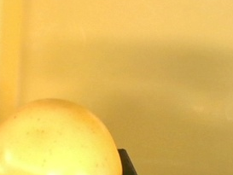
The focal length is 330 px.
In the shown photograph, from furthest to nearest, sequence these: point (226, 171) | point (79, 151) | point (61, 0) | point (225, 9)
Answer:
point (226, 171) > point (225, 9) > point (61, 0) > point (79, 151)

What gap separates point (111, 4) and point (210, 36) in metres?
0.077

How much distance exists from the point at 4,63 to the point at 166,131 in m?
0.136

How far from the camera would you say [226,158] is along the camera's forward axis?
288 millimetres

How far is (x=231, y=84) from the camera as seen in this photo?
0.875ft

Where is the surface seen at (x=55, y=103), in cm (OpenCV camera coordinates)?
(-2.6, 0.7, 14.0)

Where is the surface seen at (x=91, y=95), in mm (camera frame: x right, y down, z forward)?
(-20, 6, 252)

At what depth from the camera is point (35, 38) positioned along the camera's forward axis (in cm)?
23.1

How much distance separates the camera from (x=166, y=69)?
255mm

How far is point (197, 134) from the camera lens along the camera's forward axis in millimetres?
277

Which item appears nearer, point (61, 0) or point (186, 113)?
point (61, 0)

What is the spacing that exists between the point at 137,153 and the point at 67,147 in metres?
0.158

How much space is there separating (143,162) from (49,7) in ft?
0.473

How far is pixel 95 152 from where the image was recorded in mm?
127

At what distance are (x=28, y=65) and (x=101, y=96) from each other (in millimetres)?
59

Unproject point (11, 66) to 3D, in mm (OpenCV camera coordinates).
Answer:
(-74, -15, 225)

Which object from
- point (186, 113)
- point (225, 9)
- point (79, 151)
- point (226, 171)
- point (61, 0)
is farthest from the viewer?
point (226, 171)

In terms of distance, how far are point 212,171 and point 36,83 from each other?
160 mm

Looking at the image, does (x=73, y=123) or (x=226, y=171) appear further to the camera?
(x=226, y=171)

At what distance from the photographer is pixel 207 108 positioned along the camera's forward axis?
10.65 inches

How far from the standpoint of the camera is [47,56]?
0.237 m

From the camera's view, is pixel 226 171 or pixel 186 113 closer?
pixel 186 113

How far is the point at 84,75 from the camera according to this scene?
246 millimetres
